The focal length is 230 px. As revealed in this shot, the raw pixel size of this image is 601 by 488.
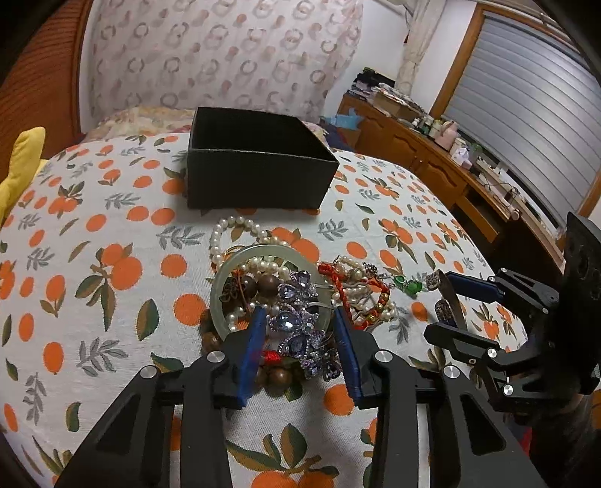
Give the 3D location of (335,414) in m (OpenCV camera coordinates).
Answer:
(0.021, 0.093, 0.111)

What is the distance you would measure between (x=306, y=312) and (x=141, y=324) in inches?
3.87

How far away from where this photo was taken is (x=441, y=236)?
11.76 inches

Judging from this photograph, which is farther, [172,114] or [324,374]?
[172,114]

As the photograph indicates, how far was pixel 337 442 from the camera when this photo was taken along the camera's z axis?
9.9 cm

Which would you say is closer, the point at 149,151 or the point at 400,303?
the point at 400,303

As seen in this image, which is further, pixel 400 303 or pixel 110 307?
pixel 400 303

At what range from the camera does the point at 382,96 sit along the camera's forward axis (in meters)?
1.49

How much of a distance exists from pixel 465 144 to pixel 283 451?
186.2 cm

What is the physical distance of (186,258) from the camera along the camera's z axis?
149 mm

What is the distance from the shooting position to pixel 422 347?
16.0 cm

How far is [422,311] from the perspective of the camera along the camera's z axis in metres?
0.19

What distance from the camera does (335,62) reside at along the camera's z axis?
153.5 centimetres

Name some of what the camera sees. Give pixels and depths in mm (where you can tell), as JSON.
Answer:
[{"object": "pale jade bangle", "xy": [225, 274]}, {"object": "purple crystal hair comb", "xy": [301, 323], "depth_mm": 111}, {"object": "yellow plush", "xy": [23, 165]}, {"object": "wooden dresser", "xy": [432, 161], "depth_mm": 1233}, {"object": "open black box", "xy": [255, 169], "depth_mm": 169}]

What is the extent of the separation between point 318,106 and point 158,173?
216.9cm

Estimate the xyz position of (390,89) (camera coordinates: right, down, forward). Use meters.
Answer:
(0.726, -1.332, 1.400)

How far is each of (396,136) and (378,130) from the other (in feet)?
0.68

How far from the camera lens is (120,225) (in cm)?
14.5
